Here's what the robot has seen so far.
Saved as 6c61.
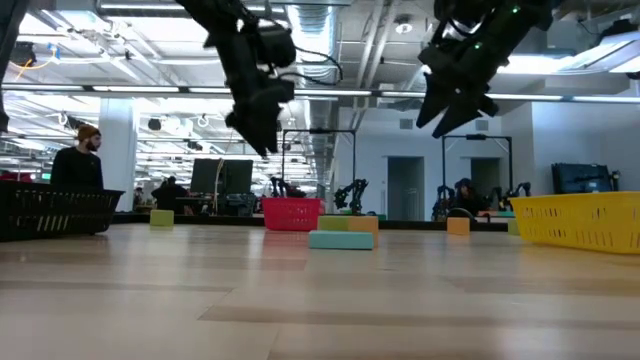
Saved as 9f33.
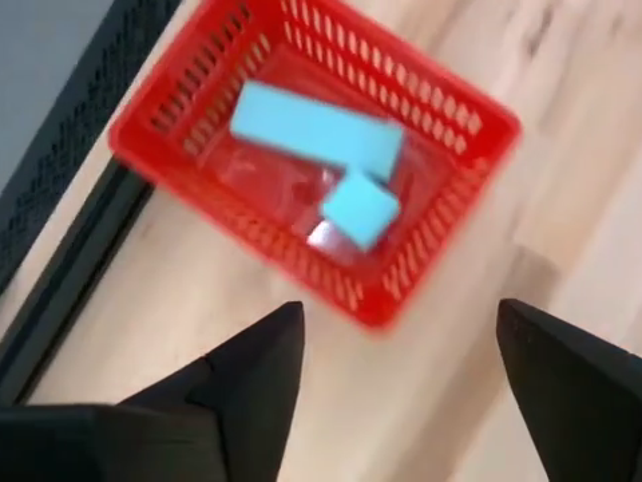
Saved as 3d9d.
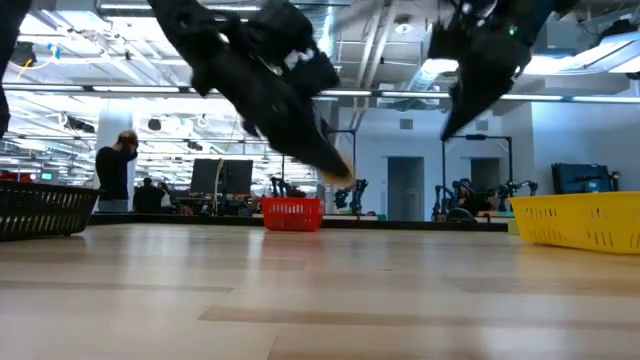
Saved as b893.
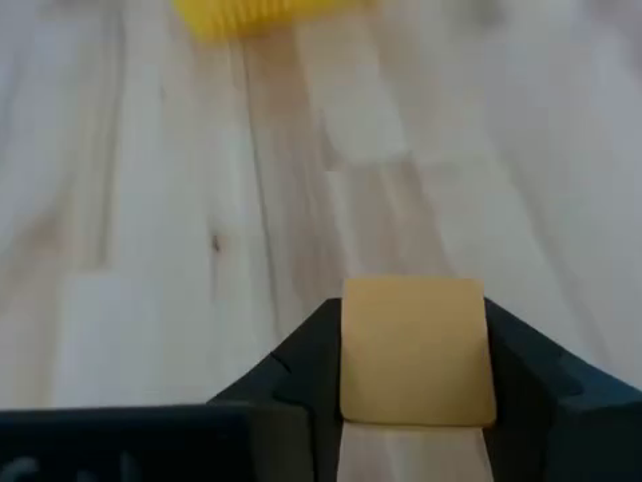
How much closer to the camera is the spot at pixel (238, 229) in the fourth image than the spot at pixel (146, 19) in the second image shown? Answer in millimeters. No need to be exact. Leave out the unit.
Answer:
49
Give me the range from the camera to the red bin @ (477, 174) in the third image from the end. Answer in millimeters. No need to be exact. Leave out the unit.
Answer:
195
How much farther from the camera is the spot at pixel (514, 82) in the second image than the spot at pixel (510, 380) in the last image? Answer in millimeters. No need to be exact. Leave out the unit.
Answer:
162
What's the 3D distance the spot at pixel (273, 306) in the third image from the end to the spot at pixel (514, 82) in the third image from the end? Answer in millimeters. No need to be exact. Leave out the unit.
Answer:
184
